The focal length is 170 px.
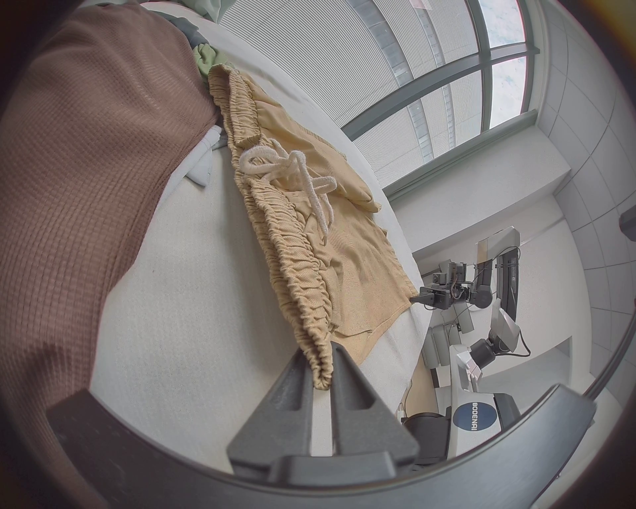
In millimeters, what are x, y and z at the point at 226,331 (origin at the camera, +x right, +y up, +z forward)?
(-54, -45, 90)

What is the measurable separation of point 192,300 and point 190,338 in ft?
0.07

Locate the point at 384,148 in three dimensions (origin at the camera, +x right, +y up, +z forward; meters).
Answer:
(0.666, 1.074, 1.475)

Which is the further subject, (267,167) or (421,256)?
(421,256)

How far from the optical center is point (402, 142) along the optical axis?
142.3 centimetres

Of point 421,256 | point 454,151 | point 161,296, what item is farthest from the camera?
point 421,256

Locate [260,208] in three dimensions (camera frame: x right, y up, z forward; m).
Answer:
(-0.035, 0.028, 0.099)

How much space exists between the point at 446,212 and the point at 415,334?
196.4 cm

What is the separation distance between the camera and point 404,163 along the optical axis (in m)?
1.71

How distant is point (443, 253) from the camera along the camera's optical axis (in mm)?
2211

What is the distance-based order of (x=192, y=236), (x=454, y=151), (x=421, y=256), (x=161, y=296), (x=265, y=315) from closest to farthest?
1. (x=161, y=296)
2. (x=192, y=236)
3. (x=265, y=315)
4. (x=454, y=151)
5. (x=421, y=256)

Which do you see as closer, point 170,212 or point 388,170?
point 170,212

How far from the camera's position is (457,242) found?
2033mm

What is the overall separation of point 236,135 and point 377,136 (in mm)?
1694

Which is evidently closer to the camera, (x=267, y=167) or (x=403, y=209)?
(x=267, y=167)

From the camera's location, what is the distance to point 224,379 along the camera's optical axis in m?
0.08

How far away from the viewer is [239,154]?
4.58 inches

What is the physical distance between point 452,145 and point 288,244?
8.147ft

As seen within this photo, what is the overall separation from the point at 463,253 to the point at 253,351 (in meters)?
2.89

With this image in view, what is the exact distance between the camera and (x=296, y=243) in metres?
0.10

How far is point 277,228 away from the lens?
0.311 ft

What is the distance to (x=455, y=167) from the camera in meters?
1.62

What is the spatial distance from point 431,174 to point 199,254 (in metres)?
2.45
